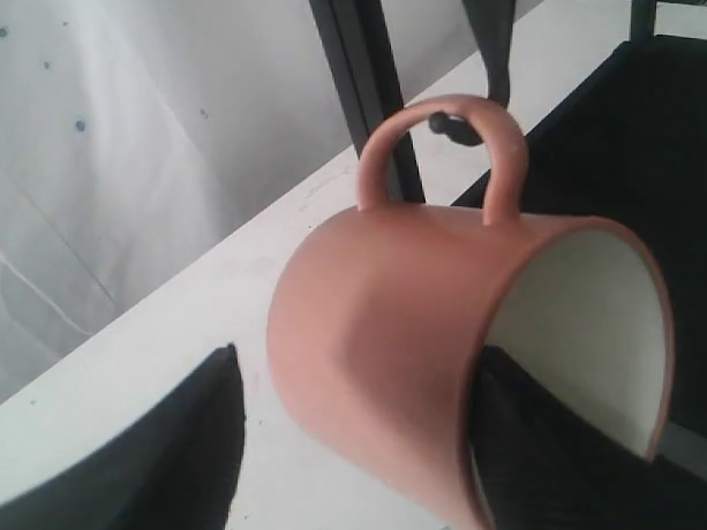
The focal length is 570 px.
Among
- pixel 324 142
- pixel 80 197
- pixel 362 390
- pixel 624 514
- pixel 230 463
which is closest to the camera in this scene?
pixel 624 514

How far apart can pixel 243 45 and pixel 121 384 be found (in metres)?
0.38

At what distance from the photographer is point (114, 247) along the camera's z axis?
0.62 metres

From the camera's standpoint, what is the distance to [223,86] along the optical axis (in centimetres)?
62.6

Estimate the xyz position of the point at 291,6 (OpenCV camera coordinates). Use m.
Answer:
(-0.071, -0.296, 0.638)

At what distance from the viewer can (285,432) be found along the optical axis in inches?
17.19

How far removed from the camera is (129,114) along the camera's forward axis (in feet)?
1.89

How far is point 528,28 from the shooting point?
777mm

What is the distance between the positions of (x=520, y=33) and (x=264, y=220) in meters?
0.44

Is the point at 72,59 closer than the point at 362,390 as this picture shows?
No

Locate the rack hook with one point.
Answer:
(454, 126)

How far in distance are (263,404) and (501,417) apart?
38.7 cm

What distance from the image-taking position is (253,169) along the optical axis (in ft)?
2.28

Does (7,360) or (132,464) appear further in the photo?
(7,360)

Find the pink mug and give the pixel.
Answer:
(420,330)

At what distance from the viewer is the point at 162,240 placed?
2.137 feet

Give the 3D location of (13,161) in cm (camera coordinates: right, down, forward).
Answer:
(-31.5, -9.6, 52.4)

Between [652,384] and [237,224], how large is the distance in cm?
59.4

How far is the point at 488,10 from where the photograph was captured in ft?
0.42
